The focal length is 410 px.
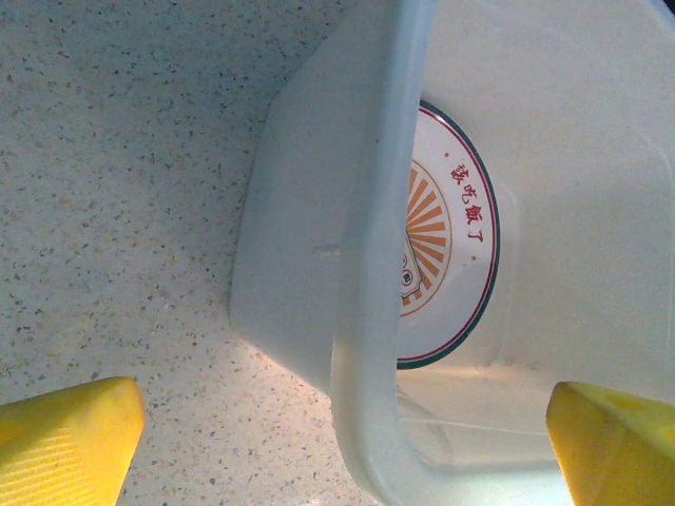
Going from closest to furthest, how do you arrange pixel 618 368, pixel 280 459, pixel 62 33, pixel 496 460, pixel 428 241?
pixel 496 460 → pixel 62 33 → pixel 280 459 → pixel 428 241 → pixel 618 368

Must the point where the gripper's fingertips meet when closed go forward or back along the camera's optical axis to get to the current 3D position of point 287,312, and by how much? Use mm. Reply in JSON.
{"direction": "forward", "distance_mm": 76}

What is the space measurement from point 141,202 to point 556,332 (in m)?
0.36

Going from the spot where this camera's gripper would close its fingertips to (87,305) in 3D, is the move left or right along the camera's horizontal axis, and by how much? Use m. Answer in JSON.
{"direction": "left", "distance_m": 0.136}

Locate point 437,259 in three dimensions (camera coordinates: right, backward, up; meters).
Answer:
(0.075, -0.308, -0.006)

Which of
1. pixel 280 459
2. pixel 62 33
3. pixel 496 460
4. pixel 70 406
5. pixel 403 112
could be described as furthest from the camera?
pixel 280 459

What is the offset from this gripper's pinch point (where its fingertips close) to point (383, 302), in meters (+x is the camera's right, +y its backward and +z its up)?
(0.010, -0.008, 0.022)

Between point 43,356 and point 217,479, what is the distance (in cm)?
12.3

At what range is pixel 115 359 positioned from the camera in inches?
8.85

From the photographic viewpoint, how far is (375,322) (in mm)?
100

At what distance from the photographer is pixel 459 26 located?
220mm

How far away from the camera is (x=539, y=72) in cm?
25.1

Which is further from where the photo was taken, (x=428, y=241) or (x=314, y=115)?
(x=428, y=241)

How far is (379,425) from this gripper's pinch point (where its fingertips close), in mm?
13

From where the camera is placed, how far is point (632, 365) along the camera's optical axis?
320mm

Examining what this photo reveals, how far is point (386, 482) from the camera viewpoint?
3.92 inches

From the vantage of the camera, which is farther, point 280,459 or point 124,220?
point 280,459

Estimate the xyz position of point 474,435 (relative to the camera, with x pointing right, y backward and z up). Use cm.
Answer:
(5.5, -16.4, -7.4)

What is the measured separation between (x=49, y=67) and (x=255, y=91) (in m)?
0.12

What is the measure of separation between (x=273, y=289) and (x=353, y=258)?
0.09 m

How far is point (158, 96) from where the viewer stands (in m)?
0.24

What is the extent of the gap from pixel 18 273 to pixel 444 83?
0.27 meters

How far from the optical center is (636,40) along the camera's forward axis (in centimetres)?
21.5

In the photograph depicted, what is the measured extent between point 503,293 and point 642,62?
0.23m

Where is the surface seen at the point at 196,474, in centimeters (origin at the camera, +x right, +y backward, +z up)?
(-8.5, -24.5, -13.4)

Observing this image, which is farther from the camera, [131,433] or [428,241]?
[428,241]

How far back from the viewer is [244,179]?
26.8 cm
